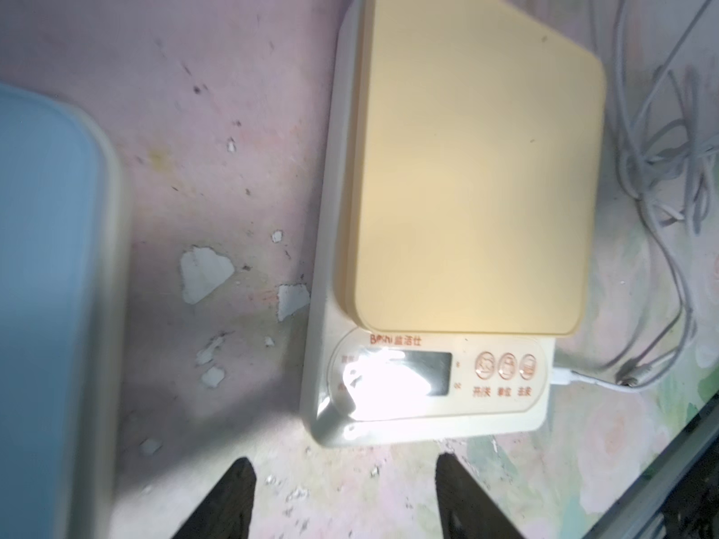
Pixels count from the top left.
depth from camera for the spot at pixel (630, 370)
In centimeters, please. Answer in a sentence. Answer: Looking through the camera, the spot at pixel (630, 370) is about 23.1 cm away.
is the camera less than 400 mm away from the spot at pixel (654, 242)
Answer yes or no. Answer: Yes.
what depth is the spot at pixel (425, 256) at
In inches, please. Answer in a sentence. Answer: The camera is separated from the spot at pixel (425, 256) by 4.3 in.
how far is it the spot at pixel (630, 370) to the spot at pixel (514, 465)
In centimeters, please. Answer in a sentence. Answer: The real-world distance between the spot at pixel (630, 370) and the spot at pixel (514, 465) is approximately 12.5 cm.
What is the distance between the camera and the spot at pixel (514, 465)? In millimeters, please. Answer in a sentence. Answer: From the lens, the spot at pixel (514, 465) is about 181 mm away.
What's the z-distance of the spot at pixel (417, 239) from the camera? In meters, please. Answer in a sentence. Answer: Seen from the camera, the spot at pixel (417, 239) lies at a depth of 0.109 m.
